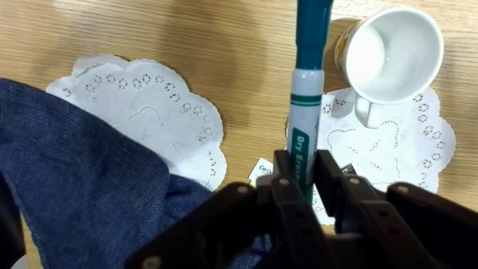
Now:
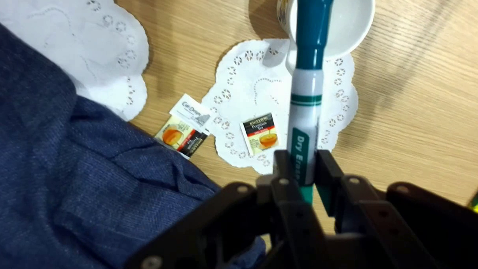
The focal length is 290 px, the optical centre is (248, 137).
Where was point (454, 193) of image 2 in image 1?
out of view
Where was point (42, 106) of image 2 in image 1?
[144, 188]
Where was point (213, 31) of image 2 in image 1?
[277, 96]
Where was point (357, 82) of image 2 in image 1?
[447, 114]
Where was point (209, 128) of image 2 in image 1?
hidden
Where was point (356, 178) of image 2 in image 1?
on the gripper
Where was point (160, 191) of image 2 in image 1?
[250, 257]
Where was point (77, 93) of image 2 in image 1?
[170, 172]
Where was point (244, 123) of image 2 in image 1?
hidden
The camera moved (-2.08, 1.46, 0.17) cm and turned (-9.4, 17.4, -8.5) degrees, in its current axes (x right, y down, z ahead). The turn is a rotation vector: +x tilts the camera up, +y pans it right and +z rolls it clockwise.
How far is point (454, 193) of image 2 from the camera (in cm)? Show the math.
In image 1: out of view, so can't triangulate
Depth by eye ~ 63.2 cm
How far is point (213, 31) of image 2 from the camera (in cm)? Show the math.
In image 1: (277, 96)
Lens distortion: small
With the camera's turn undone = (277, 96) rotated by (9.4, -17.4, 8.5) degrees = (197, 43)
Shift in x = 197 - 213 = -16 px
Pixels from centre = 197 - 248 = -51 px
Depth = (focal length * move right - pixels from centre * move ahead) / shift = (290 * (-2.08) - (-51) * 0.17) / (-16) = (-603.2 - (-8.67)) / (-16) = -594.53 / (-16) = 37.2 cm
